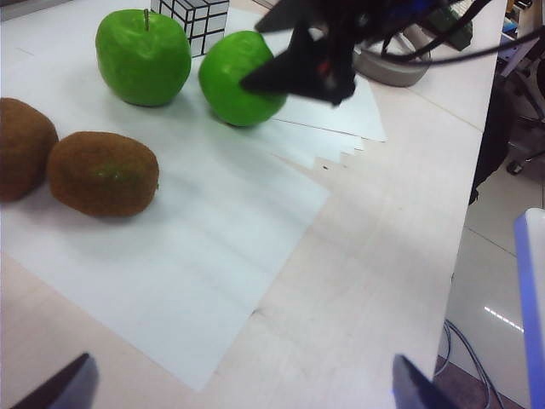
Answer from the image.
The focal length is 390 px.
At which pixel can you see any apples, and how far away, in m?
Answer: [238, 85], 0.326 m
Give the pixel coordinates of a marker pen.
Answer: I don't see any marker pen in this image.
